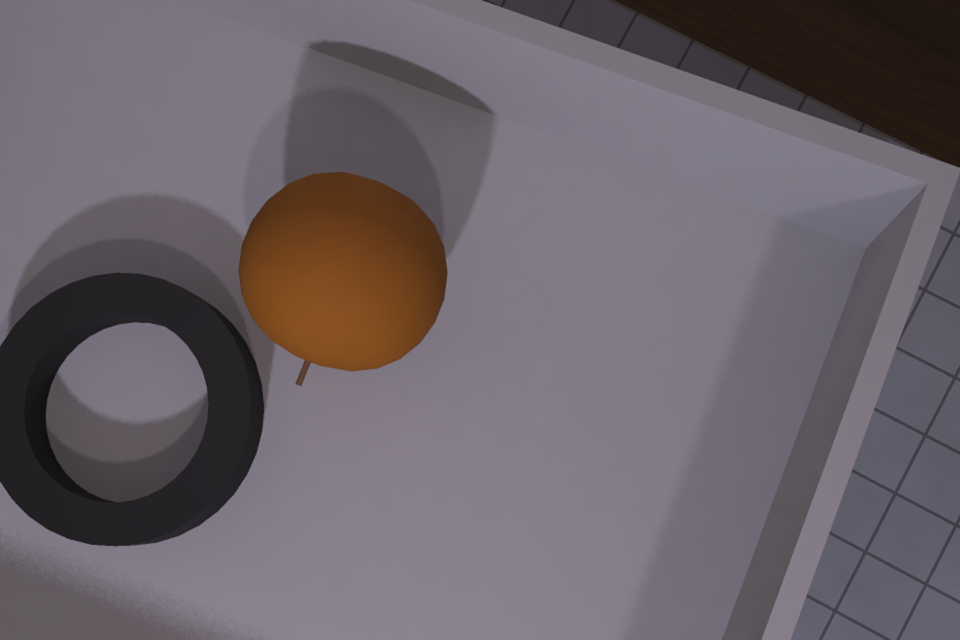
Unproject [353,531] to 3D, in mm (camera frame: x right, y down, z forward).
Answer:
(-52, 87, 609)

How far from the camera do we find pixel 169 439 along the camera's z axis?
2.036ft

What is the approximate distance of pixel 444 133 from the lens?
24.78 inches

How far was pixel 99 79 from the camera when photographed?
645 mm

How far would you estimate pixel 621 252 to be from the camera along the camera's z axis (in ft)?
2.022

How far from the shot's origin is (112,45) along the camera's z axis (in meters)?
0.647

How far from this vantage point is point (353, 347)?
556 mm

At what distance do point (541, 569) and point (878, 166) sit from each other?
214mm

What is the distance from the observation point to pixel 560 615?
1.961 feet

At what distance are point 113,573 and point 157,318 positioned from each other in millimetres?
108

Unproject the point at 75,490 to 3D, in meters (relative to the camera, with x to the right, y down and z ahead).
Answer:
(-0.165, 0.069, 0.606)

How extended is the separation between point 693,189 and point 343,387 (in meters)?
0.167

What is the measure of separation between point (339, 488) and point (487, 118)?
0.167 metres

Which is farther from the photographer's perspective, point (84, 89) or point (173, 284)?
point (84, 89)

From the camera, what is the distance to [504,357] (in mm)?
614

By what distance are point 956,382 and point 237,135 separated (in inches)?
12.44

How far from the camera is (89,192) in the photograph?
638mm

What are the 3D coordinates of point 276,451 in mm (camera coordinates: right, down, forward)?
(-84, 54, 616)

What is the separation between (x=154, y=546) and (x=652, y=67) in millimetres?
285
